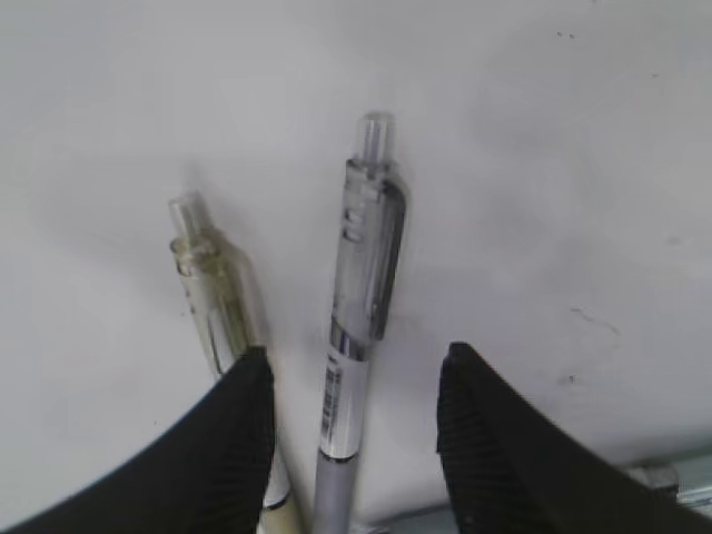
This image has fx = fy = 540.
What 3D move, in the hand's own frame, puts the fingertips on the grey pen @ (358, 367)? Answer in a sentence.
Travel 0.2 cm to the right, 1.8 cm down and 2.1 cm forward.

